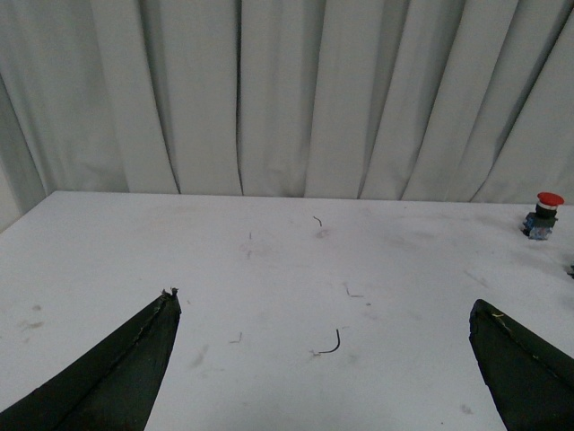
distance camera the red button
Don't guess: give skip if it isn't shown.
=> Somewhere near 23.1 inches.
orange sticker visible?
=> no
